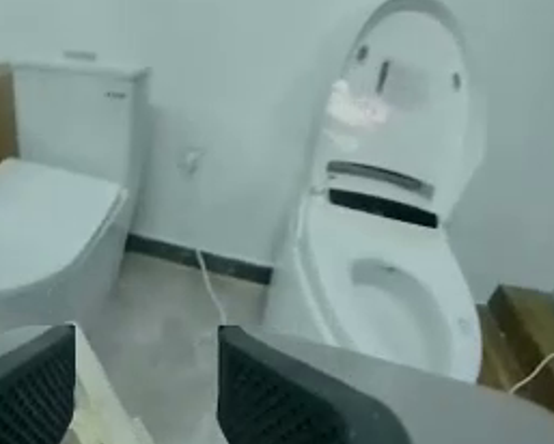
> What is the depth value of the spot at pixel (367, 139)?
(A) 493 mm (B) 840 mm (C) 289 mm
(B)
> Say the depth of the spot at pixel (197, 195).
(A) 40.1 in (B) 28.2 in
(A)
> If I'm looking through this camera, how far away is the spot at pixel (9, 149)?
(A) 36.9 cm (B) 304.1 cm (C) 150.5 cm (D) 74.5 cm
(D)
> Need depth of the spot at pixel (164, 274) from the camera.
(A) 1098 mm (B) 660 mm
(A)
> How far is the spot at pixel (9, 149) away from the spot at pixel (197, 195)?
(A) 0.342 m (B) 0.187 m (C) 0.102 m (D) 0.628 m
(D)
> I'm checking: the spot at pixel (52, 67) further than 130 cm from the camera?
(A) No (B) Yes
(A)
